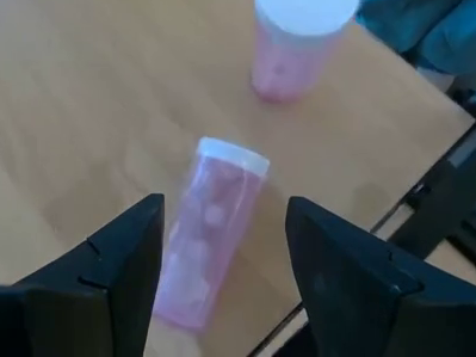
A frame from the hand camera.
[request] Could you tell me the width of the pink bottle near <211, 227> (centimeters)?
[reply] 2.6 cm
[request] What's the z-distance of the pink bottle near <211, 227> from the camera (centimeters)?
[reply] 14.4 cm
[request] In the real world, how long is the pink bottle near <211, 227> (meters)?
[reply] 0.070 m
